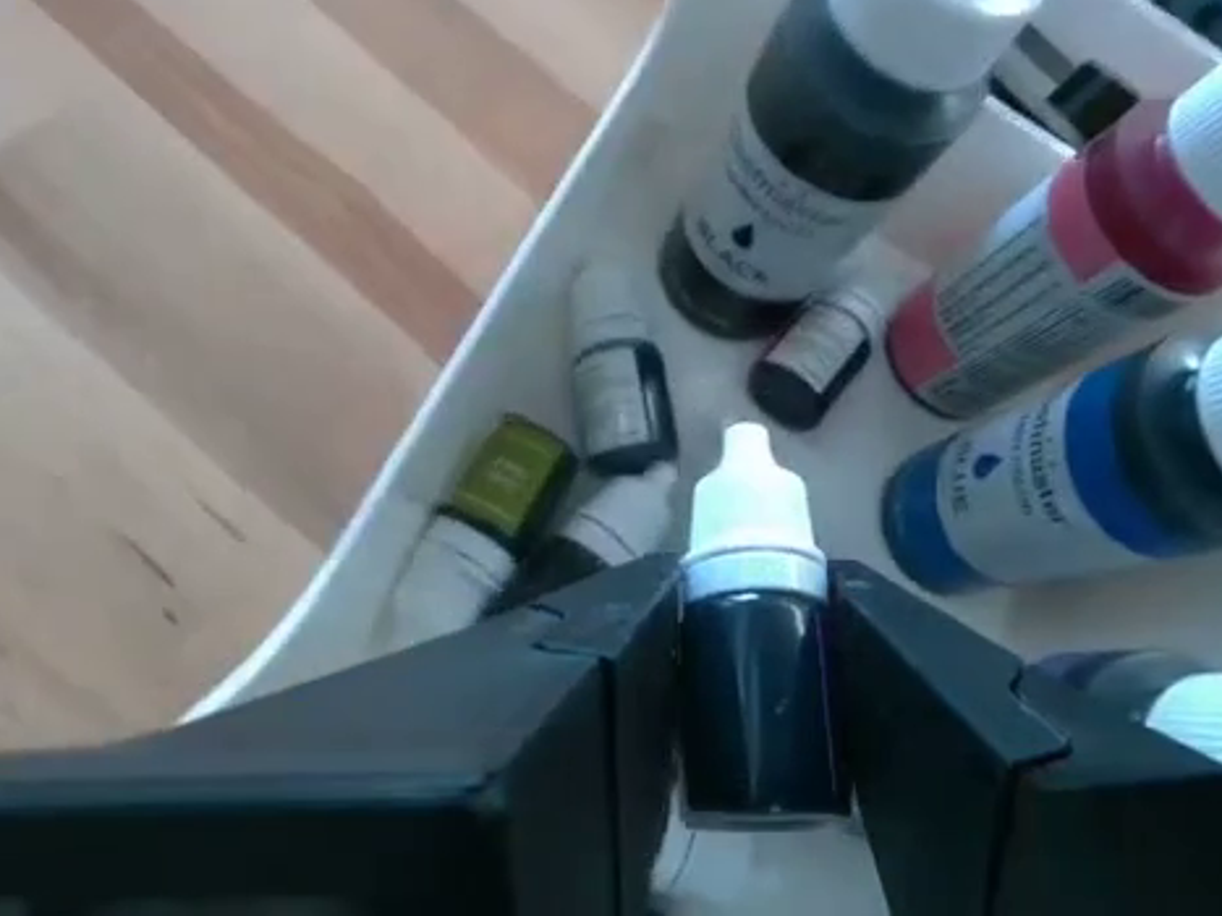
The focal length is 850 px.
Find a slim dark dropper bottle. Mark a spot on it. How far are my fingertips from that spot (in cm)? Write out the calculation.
Where the fingertips would meet: at (762, 592), depth ≈ 10.9 cm
Slim dark dropper bottle: at (749, 603), depth ≈ 9.3 cm
Forward = object depth - fingertip depth = 9.3 - 10.9 = -1.6 cm
Right of the fingertips ≈ -0.3 cm
Down from the fingertips ≈ -0.2 cm
Straight-line distance = sqrt(forward^2 + right^2 + down^2) = sqrt((-1.6)^2 + (-0.3)^2 + (-0.2)^2) = 1.6 cm
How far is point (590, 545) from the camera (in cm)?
15.7
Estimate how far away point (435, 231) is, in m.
0.185
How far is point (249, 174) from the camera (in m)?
0.177
